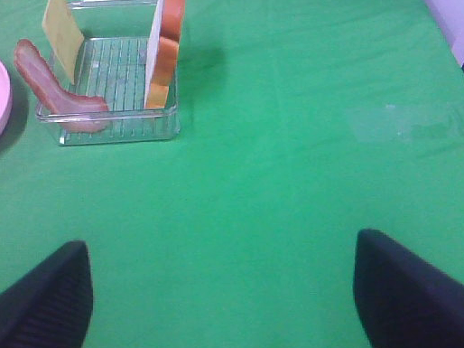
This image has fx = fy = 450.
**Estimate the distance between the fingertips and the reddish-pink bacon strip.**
36.2 cm in a straight line.

